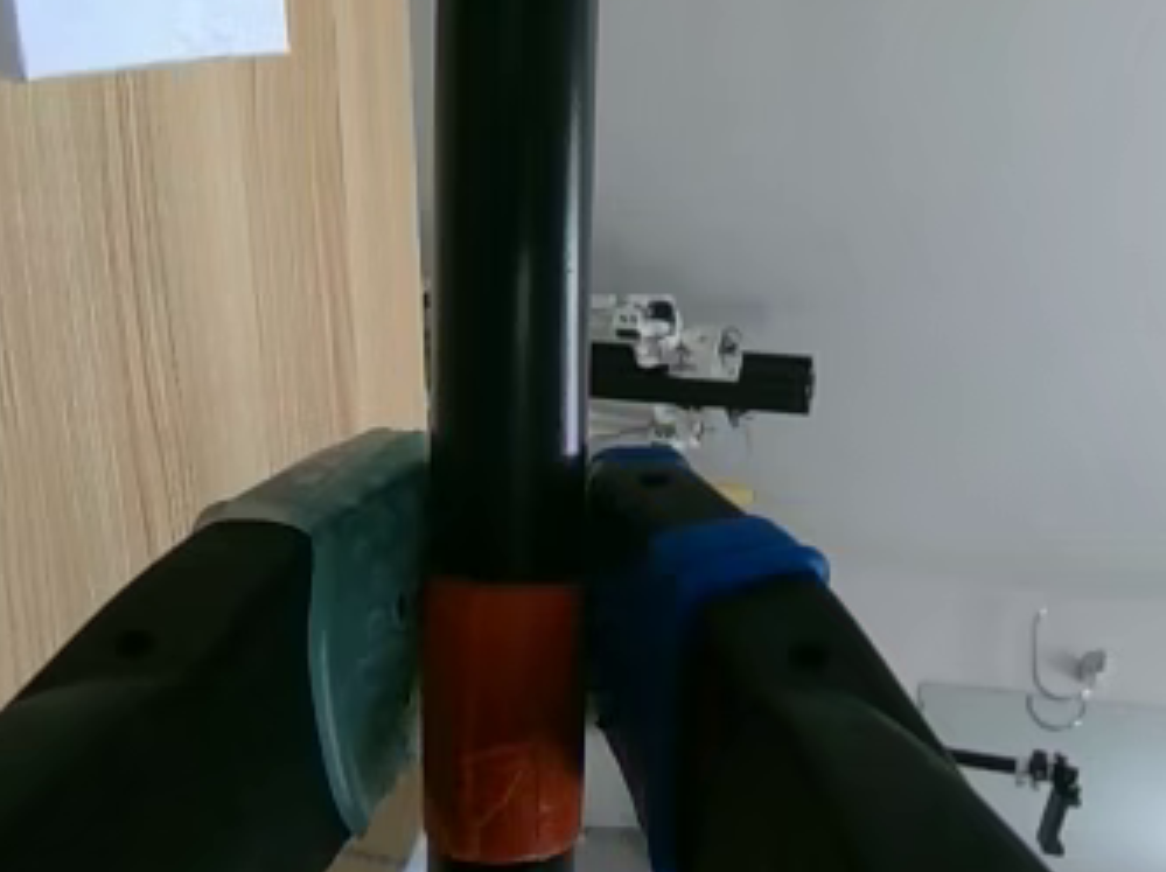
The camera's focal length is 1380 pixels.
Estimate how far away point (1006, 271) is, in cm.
178.8
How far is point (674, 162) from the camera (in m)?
1.76
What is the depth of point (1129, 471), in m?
2.09
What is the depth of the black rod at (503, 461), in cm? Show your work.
True span ≈ 1.3 cm
Edge pixels: (431, 460), (582, 463)
Span in pixels = sqrt((582 - 431)^2 + (463 - 460)^2) = 151 px
Distance from the camera = focal length * true span / span in pixels = 1380 * 1.3 / 151 = 11.9 cm
